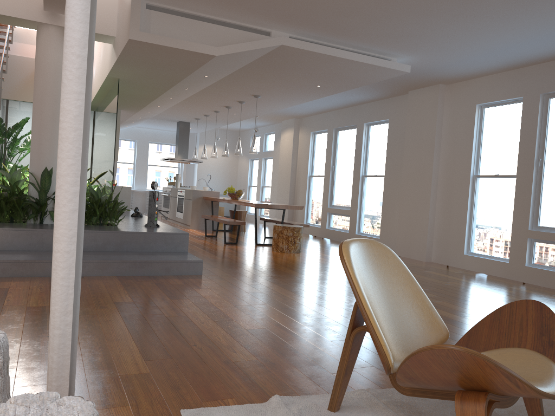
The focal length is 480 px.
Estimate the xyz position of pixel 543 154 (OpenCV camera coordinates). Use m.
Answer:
(3.25, -0.66, 5.88)

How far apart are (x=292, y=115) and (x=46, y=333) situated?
897 cm

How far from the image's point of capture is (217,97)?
28.3ft

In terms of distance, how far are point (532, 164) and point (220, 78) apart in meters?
4.38

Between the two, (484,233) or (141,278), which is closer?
(141,278)

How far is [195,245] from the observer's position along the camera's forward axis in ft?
24.2

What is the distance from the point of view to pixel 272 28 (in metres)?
5.31

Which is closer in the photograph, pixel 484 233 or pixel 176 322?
pixel 176 322

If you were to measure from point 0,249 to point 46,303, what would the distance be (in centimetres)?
165

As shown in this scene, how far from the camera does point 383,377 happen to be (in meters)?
2.44

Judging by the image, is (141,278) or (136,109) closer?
(141,278)

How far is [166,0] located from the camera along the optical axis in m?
4.71

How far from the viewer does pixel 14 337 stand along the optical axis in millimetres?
2664

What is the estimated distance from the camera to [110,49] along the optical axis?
19.8 ft

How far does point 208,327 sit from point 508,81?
531cm

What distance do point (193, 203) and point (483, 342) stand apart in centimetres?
864

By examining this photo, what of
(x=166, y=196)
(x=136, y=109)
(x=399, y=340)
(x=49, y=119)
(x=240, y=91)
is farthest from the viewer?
(x=166, y=196)

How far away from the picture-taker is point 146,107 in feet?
28.9

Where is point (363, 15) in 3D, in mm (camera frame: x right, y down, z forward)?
(848, -1903, 4747)

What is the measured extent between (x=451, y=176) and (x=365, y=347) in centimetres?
485

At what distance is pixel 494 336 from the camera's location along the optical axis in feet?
6.30

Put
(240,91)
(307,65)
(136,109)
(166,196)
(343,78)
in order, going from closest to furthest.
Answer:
(307,65) → (343,78) → (240,91) → (136,109) → (166,196)

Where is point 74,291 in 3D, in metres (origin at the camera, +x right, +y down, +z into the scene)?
(-0.80, 0.33, 1.89)
